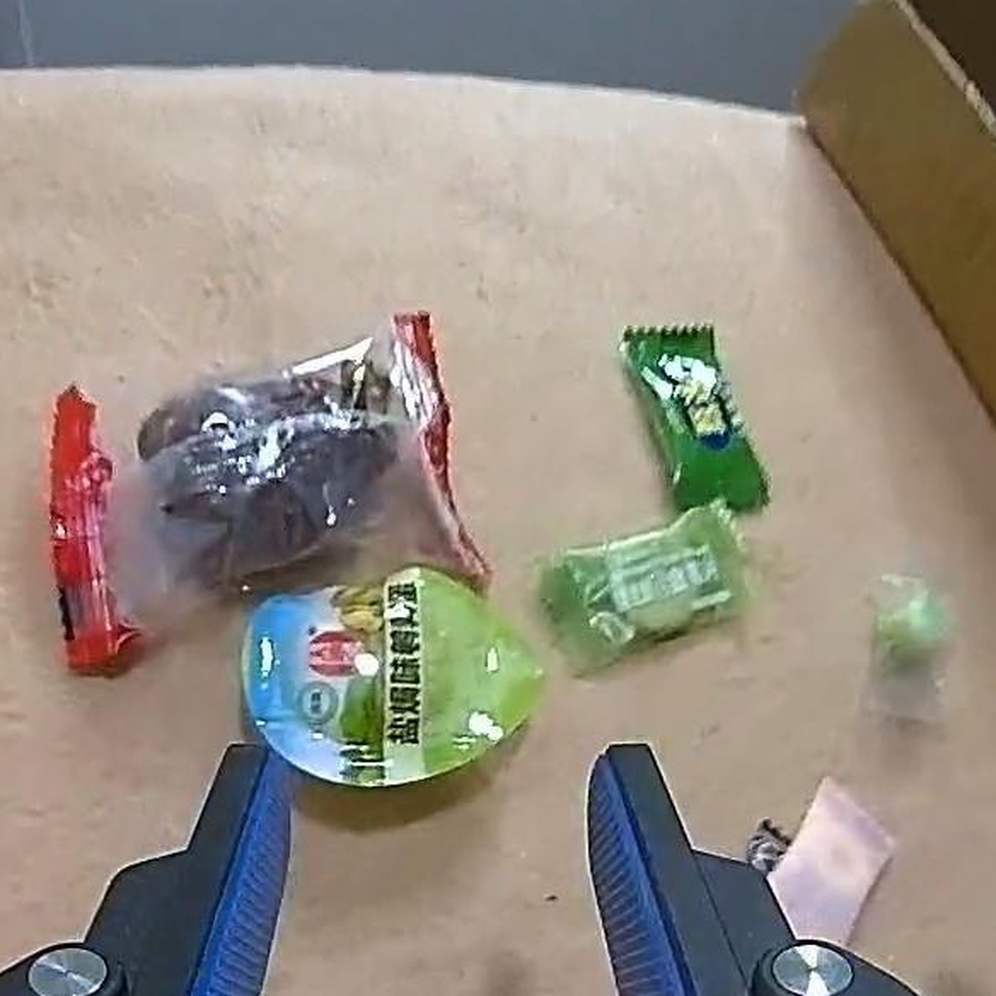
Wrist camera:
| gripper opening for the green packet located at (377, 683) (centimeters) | 4 |
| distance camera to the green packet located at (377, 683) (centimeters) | 17 |
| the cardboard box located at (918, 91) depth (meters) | 0.26 |
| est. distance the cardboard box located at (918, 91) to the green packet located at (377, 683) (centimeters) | 23 |
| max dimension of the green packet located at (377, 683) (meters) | 0.05 |
